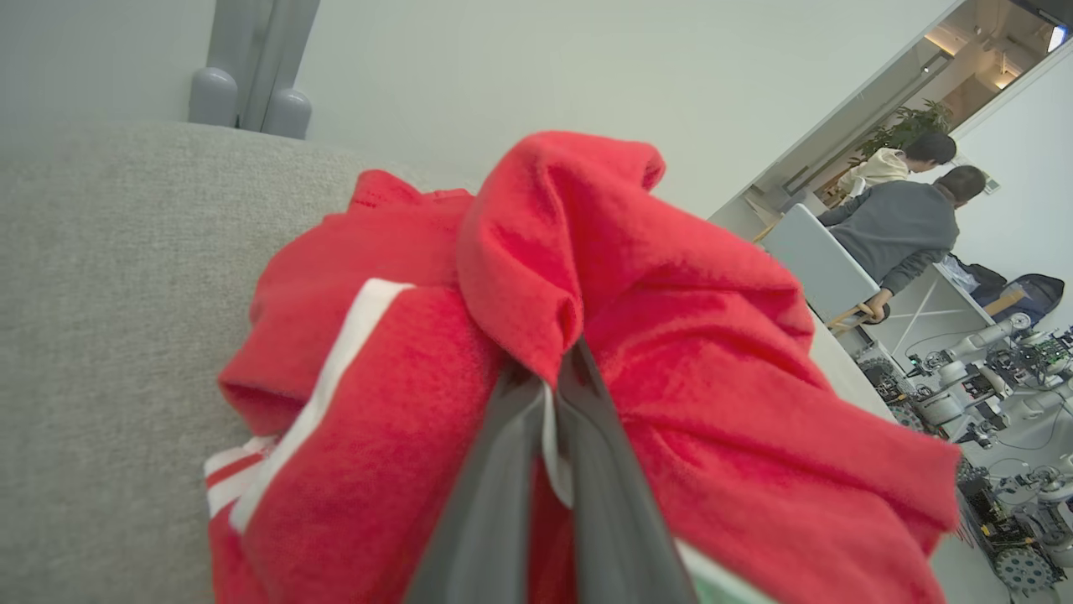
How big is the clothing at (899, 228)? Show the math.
Physical span ≈ 49.3 cm
Endpoints: (865, 190), (931, 263)
Span in the image = sqrt((931 - 865)^2 + (263 - 190)^2) = 98 px
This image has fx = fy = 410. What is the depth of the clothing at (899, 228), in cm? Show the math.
Distance = focal length * physical span / span in the image = 410 * 49.3 / 98 = 206.3 cm
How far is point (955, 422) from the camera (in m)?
1.95
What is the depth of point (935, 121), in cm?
311.2
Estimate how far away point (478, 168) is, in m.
0.64
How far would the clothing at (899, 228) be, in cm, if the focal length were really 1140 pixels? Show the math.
Distance = focal length * physical span / span in the image = 1140 * 49.3 / 98 = 573.5 cm
